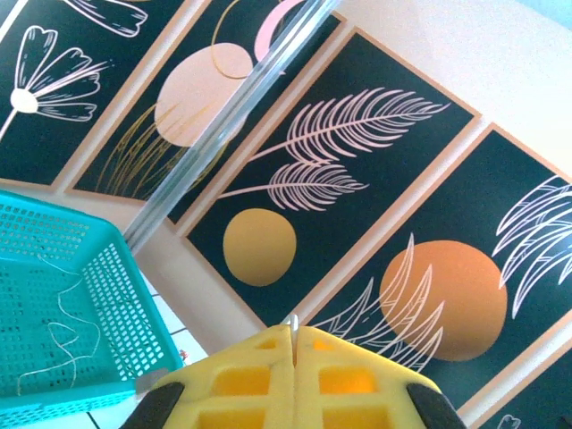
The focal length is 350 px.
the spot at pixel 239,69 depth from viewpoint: 0.762 m
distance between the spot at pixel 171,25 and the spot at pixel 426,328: 0.710 m
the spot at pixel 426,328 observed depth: 0.685 m
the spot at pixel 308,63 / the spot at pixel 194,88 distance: 0.263 m
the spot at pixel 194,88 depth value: 0.705 m
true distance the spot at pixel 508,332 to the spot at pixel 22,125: 0.873 m
